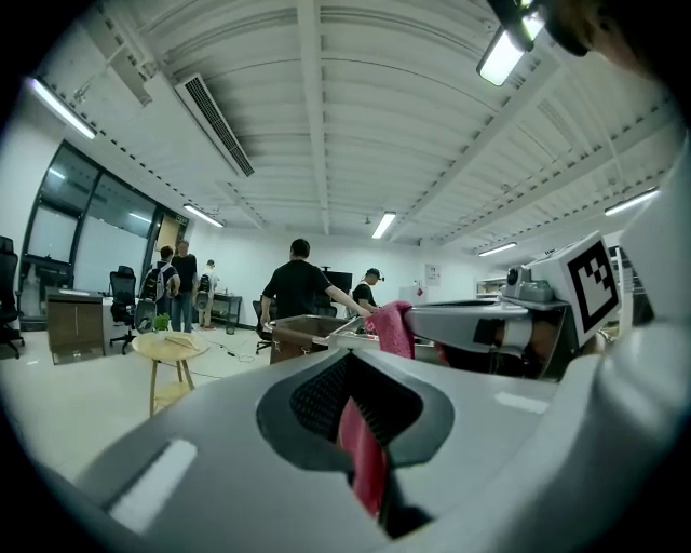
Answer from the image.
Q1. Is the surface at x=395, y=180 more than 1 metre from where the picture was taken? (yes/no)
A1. Yes.

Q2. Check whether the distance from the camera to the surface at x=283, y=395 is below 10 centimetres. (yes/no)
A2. Yes.

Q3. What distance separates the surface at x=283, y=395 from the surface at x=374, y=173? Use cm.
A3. Close to 288.2 centimetres.

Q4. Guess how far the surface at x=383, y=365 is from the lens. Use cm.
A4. Close to 8.1 centimetres.

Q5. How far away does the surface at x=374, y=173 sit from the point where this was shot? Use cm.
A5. Somewhere near 243.4 centimetres.

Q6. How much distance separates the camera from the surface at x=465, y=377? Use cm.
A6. 6.0 centimetres from the camera.

